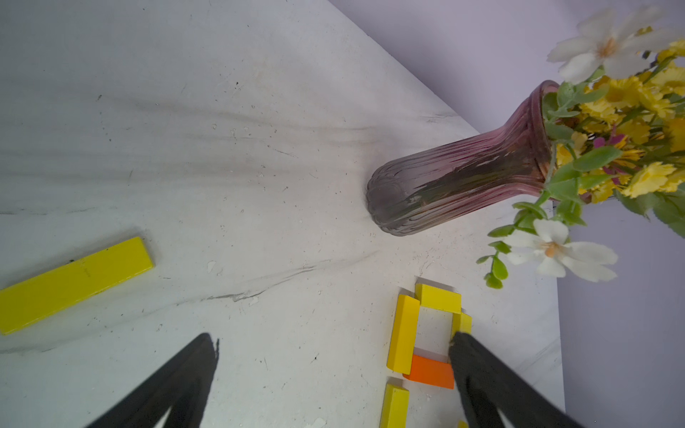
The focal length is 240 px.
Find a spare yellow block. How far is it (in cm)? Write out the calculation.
Pixel: (74, 283)
Edges: (63, 265), (78, 302)
Size in pixels = √((78 − 63)² + (302 − 265)²) = 40 px
True size ≈ 3.1 cm
Distance from the camera = focal length × true size ÷ size in pixels = 240 × 3.1 ÷ 40 = 18.6 cm
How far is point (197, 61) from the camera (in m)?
0.278
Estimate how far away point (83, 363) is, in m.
0.190
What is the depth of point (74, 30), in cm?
22.7
